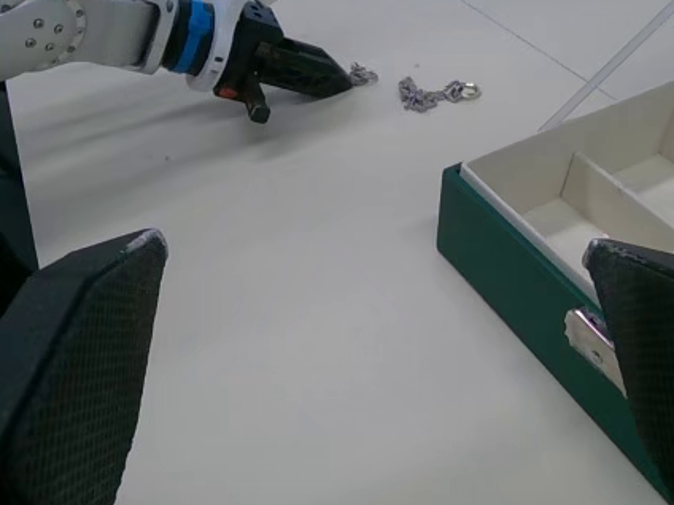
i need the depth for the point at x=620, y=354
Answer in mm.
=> 97 mm
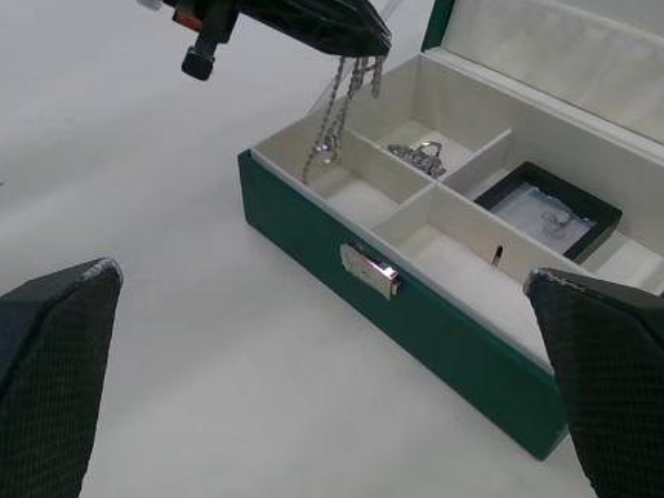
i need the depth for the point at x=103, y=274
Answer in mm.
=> 92 mm
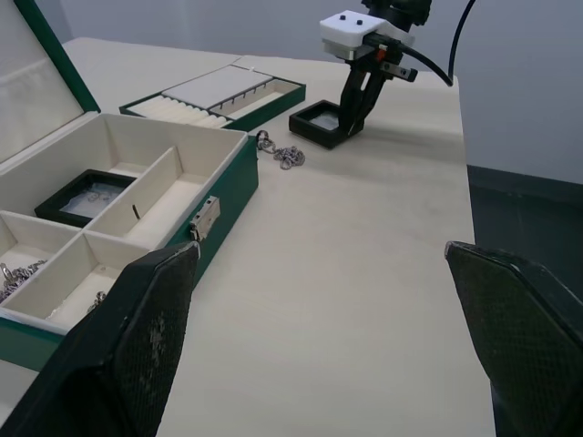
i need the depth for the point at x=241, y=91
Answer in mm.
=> 496 mm
